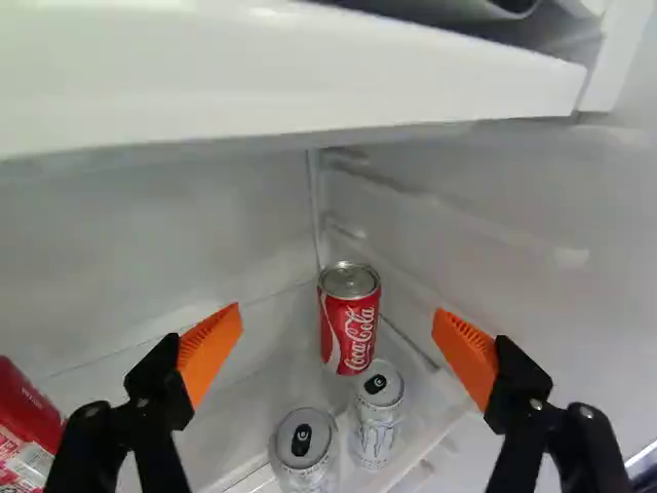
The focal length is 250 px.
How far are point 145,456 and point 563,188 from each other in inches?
8.71

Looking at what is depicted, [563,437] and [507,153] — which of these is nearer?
[563,437]

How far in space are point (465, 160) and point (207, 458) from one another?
1.454 feet

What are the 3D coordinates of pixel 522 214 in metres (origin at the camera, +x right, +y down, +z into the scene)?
(0.113, -0.028, 0.149)

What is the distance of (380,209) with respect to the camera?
0.841 ft

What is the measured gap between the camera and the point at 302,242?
0.36 metres

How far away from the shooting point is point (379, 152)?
23.5 centimetres

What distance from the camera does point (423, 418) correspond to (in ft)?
0.83

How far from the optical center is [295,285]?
37.8 centimetres

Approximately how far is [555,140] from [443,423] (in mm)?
224

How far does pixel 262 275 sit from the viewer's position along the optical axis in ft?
1.13

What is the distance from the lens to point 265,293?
0.35m

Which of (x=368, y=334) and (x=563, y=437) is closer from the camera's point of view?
(x=563, y=437)

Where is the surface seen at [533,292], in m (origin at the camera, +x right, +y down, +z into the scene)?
(0.126, 0.021, 0.157)

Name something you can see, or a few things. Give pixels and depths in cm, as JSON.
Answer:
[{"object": "red can", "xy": [349, 321], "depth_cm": 20.6}]

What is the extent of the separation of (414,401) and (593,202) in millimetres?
234

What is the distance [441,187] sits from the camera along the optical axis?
190 mm

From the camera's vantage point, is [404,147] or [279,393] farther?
[279,393]
